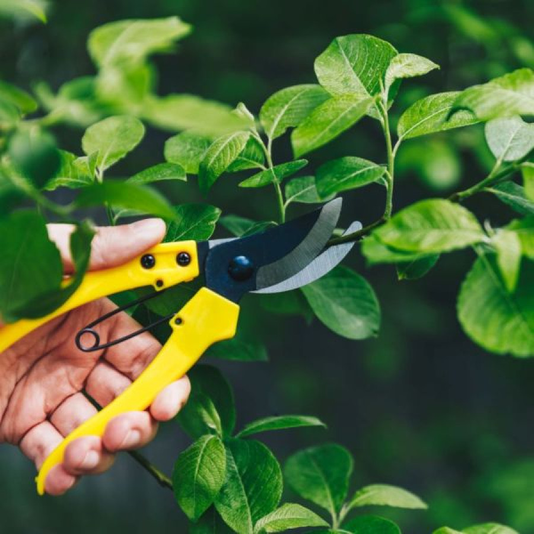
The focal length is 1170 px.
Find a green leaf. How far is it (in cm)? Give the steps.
Pixel: (431, 227)
Edge pixels: (374, 231), (479, 225)
Apparent size = √((479 − 374)² + (231 − 225)²) = 105 px
True size ≈ 4.1 cm
Distance = focal length × true size / apparent size = 1170 × 4.1 / 105 = 45.7 cm
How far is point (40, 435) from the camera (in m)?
0.57
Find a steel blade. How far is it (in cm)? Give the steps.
Pixel: (270, 253)
Edge pixels: (206, 282), (339, 216)
Apparent size = √((339 − 206)² + (282 − 216)²) = 148 px
True size ≈ 6.9 cm
Distance = focal length × true size / apparent size = 1170 × 6.9 / 148 = 54.5 cm
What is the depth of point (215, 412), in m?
0.57
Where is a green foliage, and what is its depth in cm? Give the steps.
Pixel: (345, 304)
Edge pixels: (316, 280), (377, 331)
Apparent size = √((377 − 316)² + (331 − 280)²) = 80 px
True size ≈ 4.0 cm
Distance = focal length × true size / apparent size = 1170 × 4.0 / 80 = 58.5 cm
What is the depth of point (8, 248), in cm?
46.0
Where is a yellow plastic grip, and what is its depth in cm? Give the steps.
Pixel: (164, 367)
Edge pixels: (37, 483), (231, 301)
Apparent size = √((231 − 37)² + (483 − 301)²) = 266 px
True size ≈ 12.1 cm
Distance = focal length × true size / apparent size = 1170 × 12.1 / 266 = 53.2 cm
